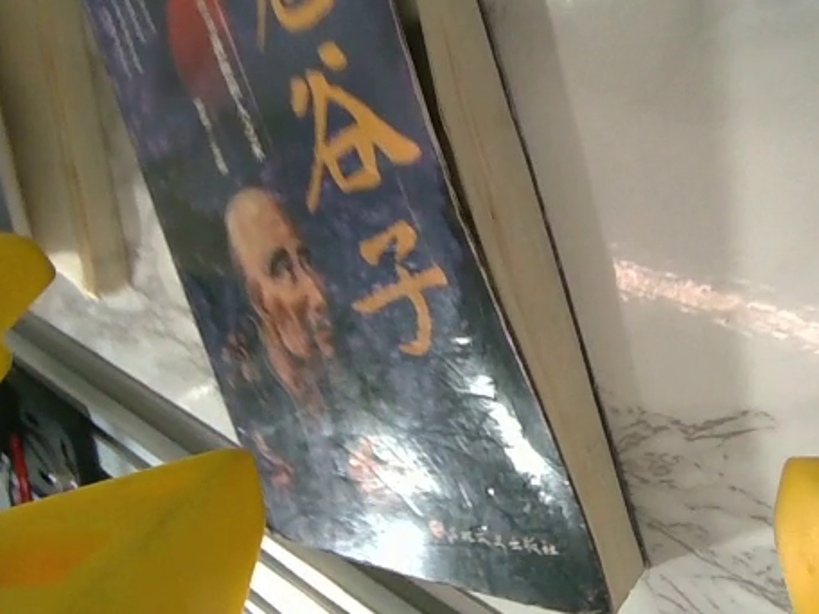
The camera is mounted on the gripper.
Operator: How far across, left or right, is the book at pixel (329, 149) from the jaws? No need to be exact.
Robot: Roughly 5 cm to the left for the book at pixel (329, 149).
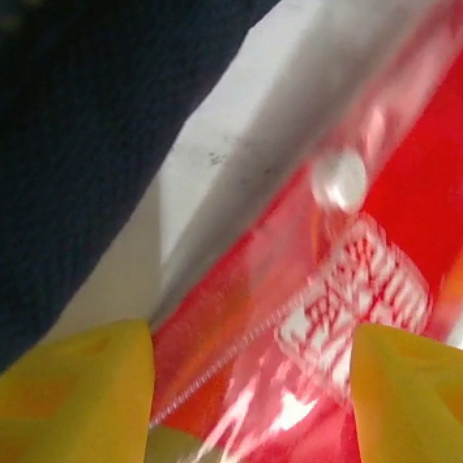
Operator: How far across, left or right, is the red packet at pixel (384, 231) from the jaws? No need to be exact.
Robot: Roughly 3 cm to the right for the red packet at pixel (384, 231).
